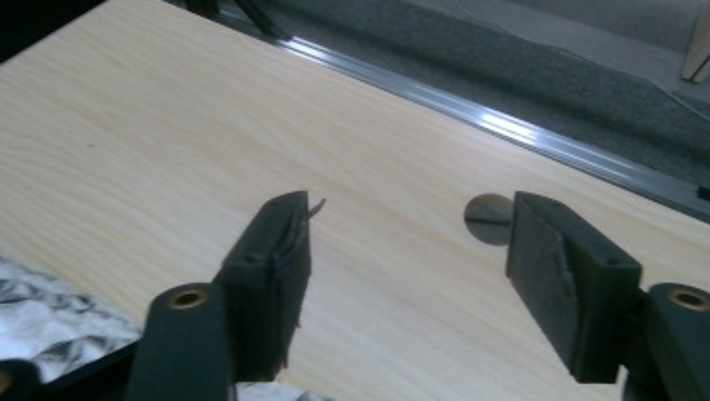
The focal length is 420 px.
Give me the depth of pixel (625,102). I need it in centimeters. 121.9 cm.
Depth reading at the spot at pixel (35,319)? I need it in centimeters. Roughly 31.8 cm.
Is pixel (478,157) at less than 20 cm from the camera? No
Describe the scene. Two dark gripper fingers are held open over a light wood-grain table. A round, dark grey disc-like spot is on the surface near the right finger, and a crumpled black-and-white material lies at the lower left. A shiny metal rail runs along the table's far edge, with grey flooring beyond it.
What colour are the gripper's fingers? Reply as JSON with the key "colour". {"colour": "black"}
